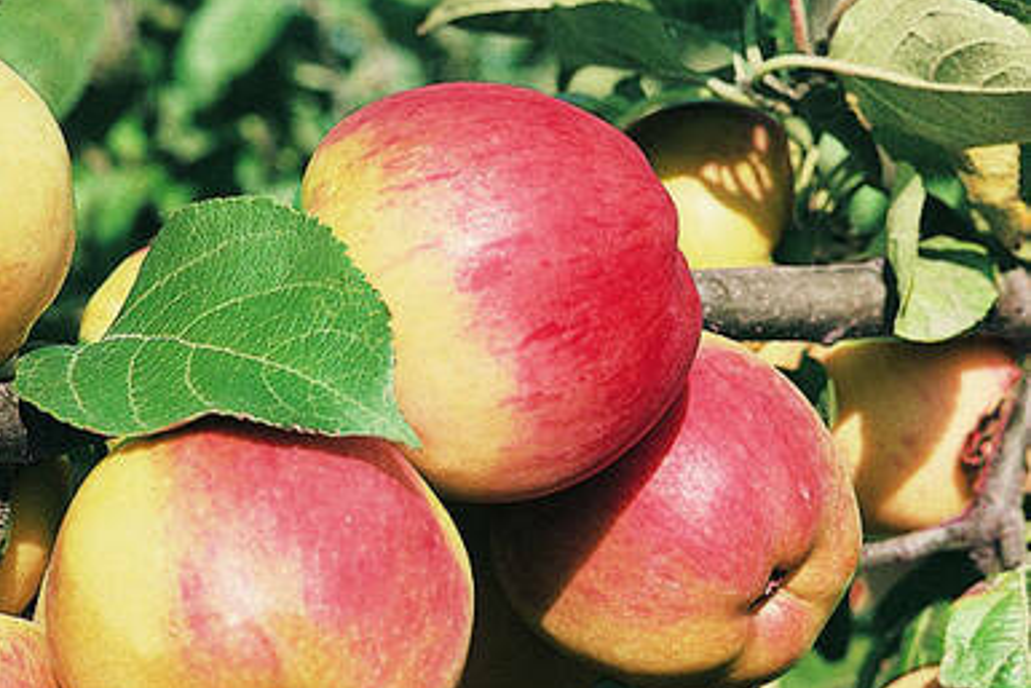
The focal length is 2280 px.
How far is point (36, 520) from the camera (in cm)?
43.9
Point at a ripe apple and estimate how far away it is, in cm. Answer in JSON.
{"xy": [258, 625], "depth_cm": 37.1}
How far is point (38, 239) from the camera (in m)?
0.42
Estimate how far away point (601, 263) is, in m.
0.40
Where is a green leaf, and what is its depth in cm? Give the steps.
Position in the image: (231, 335)
Edges: (20, 362), (386, 314)
Apparent size = √((386 - 20)² + (362 - 314)²) = 369 px
Physical size ≈ 6.2 cm
Depth = focal length · physical size / apparent size = 2280 · 6.2 / 369 = 38.3 cm
